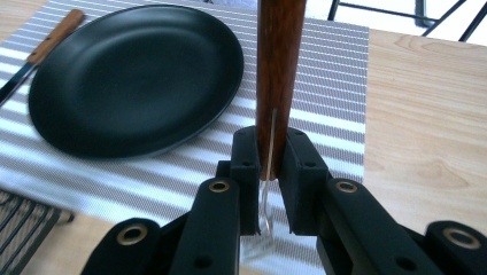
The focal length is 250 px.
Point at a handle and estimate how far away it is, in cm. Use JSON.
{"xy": [74, 20], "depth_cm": 32.6}
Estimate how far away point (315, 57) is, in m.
0.286
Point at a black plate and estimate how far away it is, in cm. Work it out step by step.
Position in the image: (136, 83)
Edge pixels: (28, 98), (243, 65)
Apparent size = sqrt((243 - 28)^2 + (98 - 65)^2) = 218 px
Actual size ≈ 20.9 cm
Depth = focal length * actual size / apparent size = 250 * 20.9 / 218 = 24.0 cm
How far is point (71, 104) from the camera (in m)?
0.249
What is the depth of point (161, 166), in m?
0.226
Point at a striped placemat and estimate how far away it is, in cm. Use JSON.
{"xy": [144, 187], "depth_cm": 21.7}
